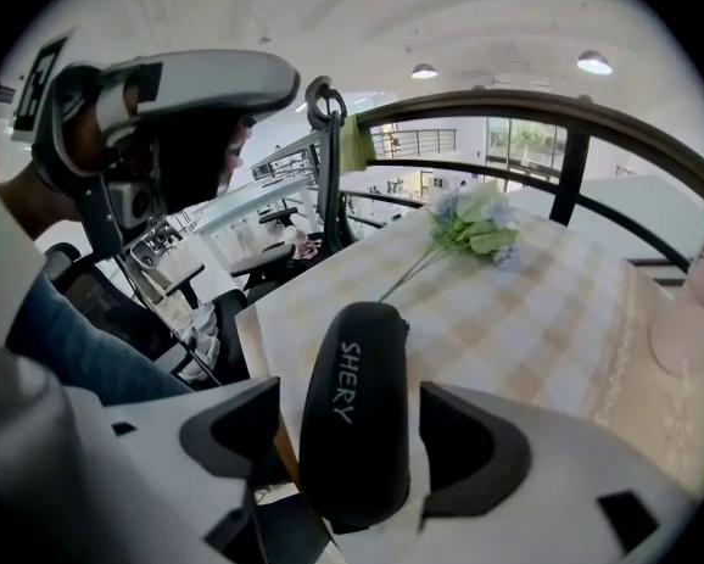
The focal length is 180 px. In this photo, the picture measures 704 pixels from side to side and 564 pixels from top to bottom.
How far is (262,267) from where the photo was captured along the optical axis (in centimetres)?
55.2

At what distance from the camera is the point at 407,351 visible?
0.17 meters

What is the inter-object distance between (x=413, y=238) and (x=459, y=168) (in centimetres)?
45.8

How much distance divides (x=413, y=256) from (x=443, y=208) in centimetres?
9.2

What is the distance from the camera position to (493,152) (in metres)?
4.81

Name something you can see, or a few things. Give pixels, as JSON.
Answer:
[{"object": "case", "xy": [355, 428]}]

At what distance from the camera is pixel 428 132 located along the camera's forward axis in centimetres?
480.0

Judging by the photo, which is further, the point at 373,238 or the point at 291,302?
the point at 373,238

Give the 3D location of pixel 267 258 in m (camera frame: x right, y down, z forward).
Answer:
(-0.272, -0.076, 0.559)

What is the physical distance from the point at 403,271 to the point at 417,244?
72 mm

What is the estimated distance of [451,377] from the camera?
0.14 metres

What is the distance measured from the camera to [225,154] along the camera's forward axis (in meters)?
0.10

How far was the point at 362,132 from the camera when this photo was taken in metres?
0.75

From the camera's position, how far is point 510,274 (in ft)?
0.66

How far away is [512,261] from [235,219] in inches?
51.17

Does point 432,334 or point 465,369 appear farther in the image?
point 432,334

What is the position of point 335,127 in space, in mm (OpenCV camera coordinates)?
(-46, -461, 459)

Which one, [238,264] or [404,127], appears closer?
[238,264]
